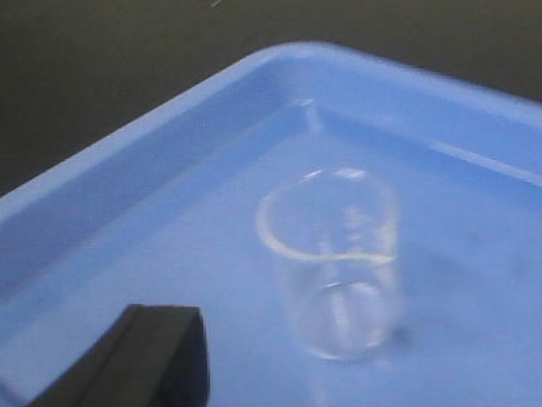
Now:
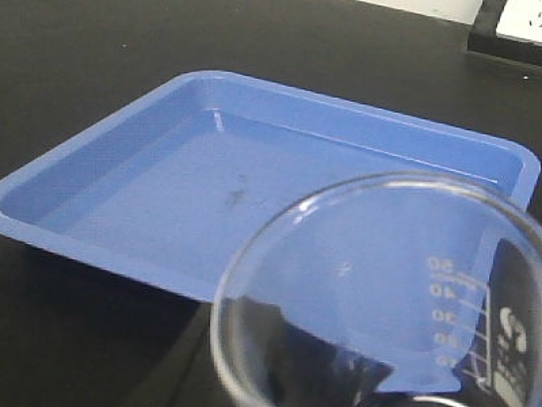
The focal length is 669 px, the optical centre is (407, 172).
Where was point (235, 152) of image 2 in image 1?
[323, 180]
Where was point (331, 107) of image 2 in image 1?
[482, 107]
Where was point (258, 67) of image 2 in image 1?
[386, 31]
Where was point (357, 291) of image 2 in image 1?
out of view
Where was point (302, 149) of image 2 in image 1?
[431, 178]
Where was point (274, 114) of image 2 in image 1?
[393, 113]
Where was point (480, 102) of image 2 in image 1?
out of view
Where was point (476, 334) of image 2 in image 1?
out of view
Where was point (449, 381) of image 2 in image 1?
out of view
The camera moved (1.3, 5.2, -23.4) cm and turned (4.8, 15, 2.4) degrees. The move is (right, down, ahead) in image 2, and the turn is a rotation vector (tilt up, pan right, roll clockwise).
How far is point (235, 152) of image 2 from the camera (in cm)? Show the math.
Match in image 1: (323, 180)
Lens distortion: small
Corrected for the turn = (323, 180) rotated by (-4.8, -15, -2.4) degrees = (135, 247)
Shift in x = 135 - 235 = -100 px
Pixels from centre = 135 - 407 = -272 px
Depth = (focal length · move right - pixels from centre · move ahead) / shift = (669 · 1.3 - (-272) · (-23.4)) / (-100) = (869.7 - 6364.8) / (-100) = -5495.1 / (-100) = 55.0 cm
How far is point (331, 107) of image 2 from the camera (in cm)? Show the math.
Match in image 1: (482, 107)
Lens distortion: small
Corrected for the turn = (482, 107) rotated by (-4.8, -15, -2.4) degrees = (304, 164)
Shift in y = 164 - 107 = 57 px
Pixels from centre = 164 - 172 = -8 px
Depth = (focal length · move down - pixels from centre · move ahead) / shift = (669 · 5.2 - (-8) · (-23.4)) / 57 = (3478.8 - 187.2) / 57 = 3291.6 / 57 = 57.7 cm
